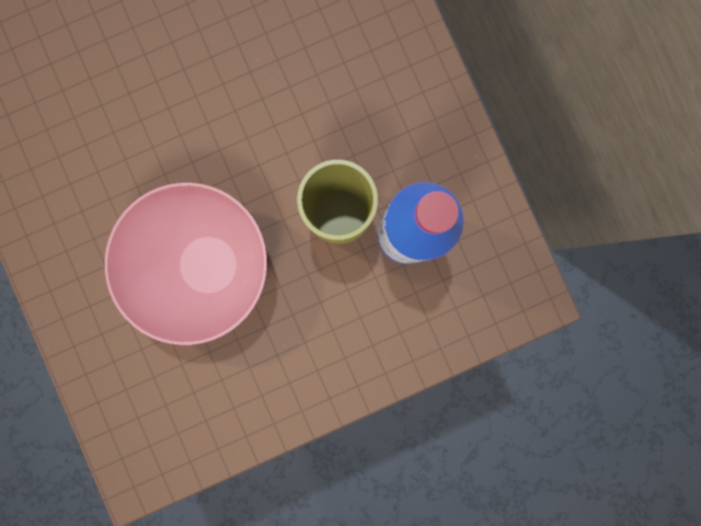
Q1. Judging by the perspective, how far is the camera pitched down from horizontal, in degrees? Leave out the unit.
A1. 88

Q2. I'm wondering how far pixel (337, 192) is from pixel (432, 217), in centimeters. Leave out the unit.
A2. 19.3

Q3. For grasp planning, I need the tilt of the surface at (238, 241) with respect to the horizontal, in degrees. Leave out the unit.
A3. 48

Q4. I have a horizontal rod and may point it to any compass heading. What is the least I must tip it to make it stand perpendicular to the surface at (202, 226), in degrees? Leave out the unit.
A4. 43

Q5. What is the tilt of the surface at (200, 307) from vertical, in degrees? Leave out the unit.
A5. 41

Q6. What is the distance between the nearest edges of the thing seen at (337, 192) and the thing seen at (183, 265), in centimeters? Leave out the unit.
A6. 4.5

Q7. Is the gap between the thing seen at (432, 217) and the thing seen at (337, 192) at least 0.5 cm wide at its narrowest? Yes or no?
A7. Yes.

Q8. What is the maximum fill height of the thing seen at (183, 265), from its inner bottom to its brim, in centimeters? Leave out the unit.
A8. 6.6

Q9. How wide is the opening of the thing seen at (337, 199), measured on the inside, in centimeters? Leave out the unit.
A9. 6.5

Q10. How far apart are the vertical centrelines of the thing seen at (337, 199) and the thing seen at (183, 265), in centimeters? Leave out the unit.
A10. 16.0

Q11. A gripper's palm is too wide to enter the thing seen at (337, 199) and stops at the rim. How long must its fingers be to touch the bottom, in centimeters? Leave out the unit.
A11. 10.1

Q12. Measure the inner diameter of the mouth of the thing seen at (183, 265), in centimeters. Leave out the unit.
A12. 15.3

